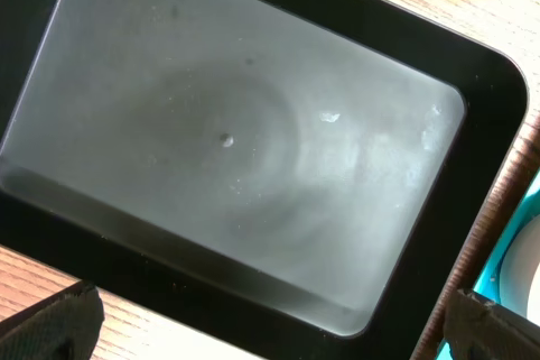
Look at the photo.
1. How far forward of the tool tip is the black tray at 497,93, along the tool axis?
Roughly 11.9 centimeters ahead of the tips.
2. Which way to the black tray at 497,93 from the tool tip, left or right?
The black tray at 497,93? right.
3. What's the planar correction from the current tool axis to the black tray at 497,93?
It's 11.8 centimeters right and 2.6 centimeters up.
